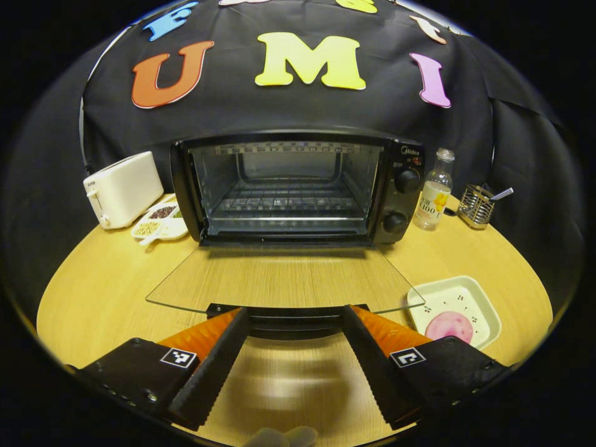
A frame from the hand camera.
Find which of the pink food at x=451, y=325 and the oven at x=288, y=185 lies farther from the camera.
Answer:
the oven
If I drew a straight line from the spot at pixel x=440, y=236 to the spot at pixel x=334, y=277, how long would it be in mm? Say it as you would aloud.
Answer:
two hundred fifty-eight millimetres
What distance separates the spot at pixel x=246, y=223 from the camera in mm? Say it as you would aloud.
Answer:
two hundred ninety-eight millimetres
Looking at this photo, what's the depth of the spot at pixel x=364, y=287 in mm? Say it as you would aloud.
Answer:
two hundred thirty-three millimetres
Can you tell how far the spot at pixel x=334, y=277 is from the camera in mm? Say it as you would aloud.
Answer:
two hundred fifty-one millimetres
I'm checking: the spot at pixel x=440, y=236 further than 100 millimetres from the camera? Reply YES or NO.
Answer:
YES
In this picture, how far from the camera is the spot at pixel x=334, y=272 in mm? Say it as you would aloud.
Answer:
two hundred sixty millimetres
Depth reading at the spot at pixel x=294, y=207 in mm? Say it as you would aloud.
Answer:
three hundred thirty-six millimetres
